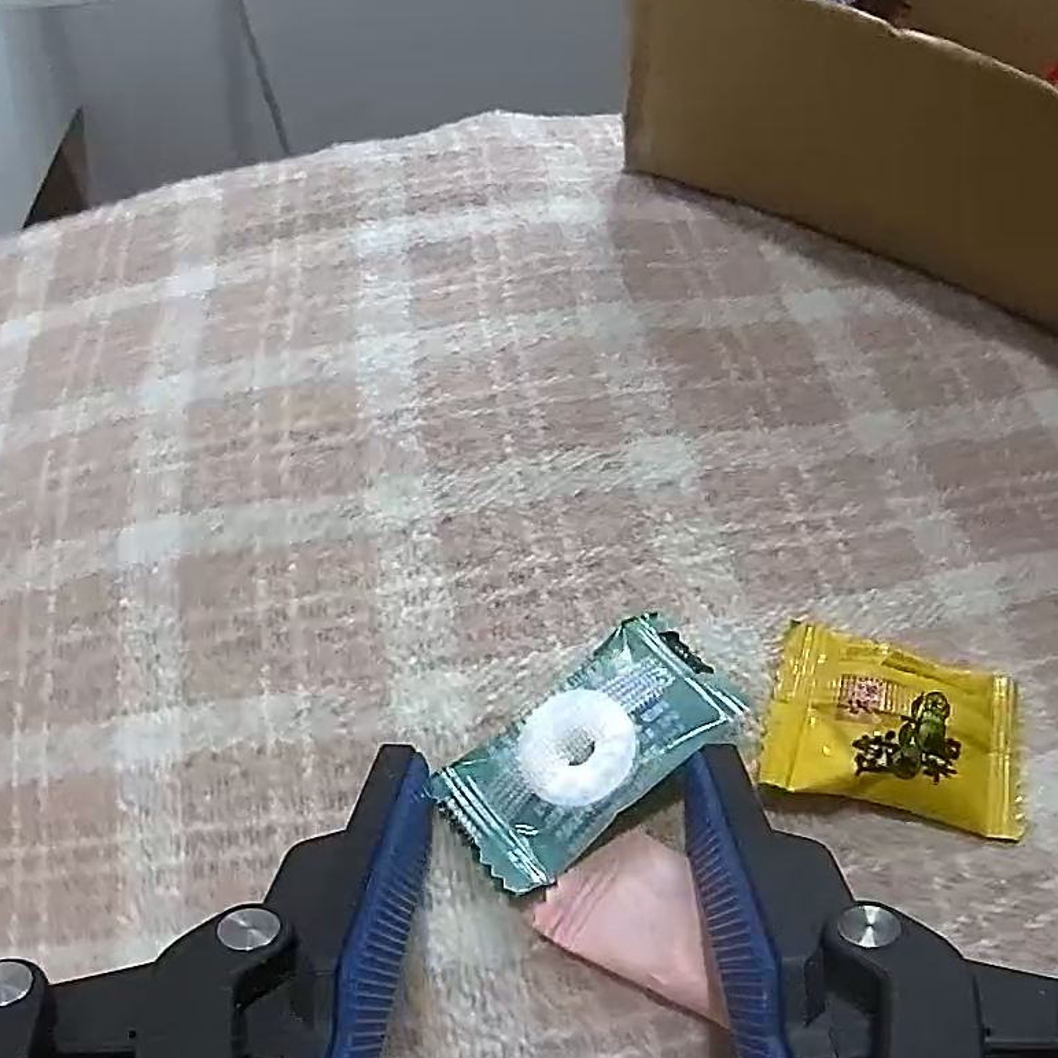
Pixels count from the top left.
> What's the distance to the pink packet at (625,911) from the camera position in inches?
4.4
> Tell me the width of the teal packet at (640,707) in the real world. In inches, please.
0.8
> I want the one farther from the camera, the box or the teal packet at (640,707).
box
